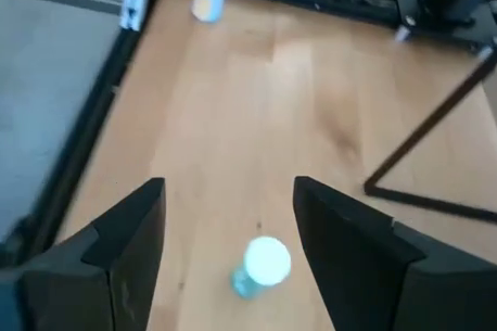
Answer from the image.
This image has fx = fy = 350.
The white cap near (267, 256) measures 1.0 in across.
